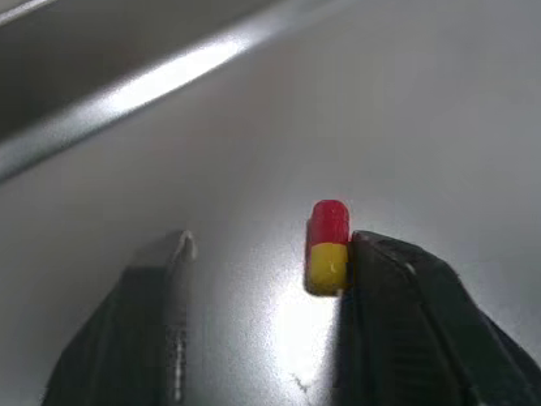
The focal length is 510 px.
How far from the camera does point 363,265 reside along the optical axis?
0.307ft

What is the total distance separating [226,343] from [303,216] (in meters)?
0.031

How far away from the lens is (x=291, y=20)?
0.129m

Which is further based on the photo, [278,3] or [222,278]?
[278,3]

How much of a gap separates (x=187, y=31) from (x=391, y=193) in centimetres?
5.9

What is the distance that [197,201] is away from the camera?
108 mm

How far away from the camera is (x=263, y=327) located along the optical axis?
0.098 m

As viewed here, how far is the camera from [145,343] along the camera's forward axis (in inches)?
2.53

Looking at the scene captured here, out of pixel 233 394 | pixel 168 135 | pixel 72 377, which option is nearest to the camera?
pixel 72 377

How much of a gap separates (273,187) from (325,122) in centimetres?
2.1

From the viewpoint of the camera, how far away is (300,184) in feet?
0.366

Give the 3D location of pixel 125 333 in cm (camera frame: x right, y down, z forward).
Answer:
(-1.9, 1.7, 6.6)

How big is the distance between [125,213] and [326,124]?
0.049m

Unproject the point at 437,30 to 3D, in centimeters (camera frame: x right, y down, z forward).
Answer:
(4.2, -4.3, 13.2)

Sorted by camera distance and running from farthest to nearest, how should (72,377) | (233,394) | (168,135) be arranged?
(168,135)
(233,394)
(72,377)

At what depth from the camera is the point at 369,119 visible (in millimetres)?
120

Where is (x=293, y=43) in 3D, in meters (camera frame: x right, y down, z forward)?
(0.006, -0.039, 0.127)

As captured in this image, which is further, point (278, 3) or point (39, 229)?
point (278, 3)

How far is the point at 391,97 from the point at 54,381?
9.5cm

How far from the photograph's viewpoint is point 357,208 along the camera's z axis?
4.33 inches

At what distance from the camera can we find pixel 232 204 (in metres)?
0.108

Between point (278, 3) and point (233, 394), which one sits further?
point (278, 3)
